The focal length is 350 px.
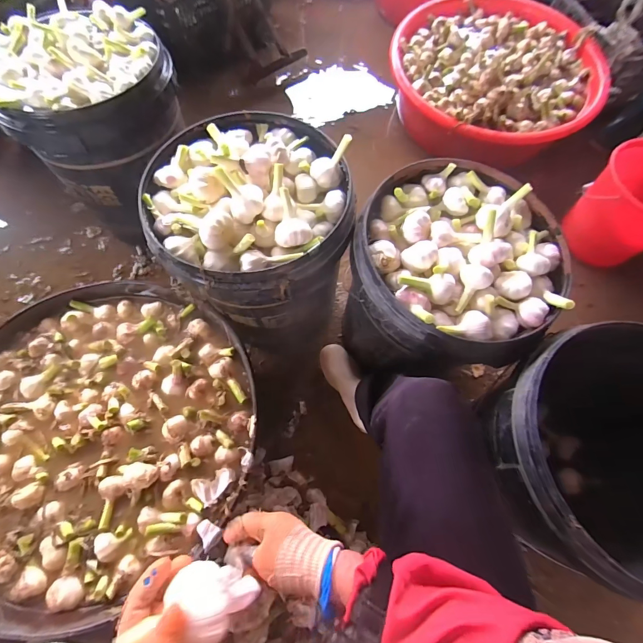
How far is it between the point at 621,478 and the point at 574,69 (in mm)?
1264

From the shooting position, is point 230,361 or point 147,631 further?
point 230,361

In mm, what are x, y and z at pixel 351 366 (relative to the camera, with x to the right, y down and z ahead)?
(78, 115, 878)

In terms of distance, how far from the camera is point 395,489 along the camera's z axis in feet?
1.31

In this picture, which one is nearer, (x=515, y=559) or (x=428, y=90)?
(x=515, y=559)

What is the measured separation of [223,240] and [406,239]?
302 mm

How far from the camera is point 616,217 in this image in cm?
85.4

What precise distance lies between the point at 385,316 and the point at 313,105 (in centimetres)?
178.2

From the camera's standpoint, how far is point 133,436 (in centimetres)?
68.8

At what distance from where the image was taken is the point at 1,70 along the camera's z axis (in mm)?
721

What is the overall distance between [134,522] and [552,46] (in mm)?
1821

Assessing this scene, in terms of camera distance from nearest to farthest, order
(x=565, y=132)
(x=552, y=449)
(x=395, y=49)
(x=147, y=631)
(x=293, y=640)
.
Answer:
(x=147, y=631) < (x=293, y=640) < (x=552, y=449) < (x=565, y=132) < (x=395, y=49)

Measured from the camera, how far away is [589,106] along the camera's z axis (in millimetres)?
1069

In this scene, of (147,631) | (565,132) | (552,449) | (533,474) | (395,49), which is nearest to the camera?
(147,631)

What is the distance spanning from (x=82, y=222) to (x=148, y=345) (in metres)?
0.69

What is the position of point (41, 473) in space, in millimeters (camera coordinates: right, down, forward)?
(-514, 280, 659)

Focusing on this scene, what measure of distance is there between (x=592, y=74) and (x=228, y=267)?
4.443 feet

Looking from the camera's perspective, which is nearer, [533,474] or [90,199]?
[533,474]

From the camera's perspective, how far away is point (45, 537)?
0.62 m

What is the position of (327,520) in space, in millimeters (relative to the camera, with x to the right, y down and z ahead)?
(14, 429, 748)

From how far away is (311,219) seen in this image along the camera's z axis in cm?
61.2

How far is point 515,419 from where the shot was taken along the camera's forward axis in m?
0.49

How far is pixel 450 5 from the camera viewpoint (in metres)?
1.26
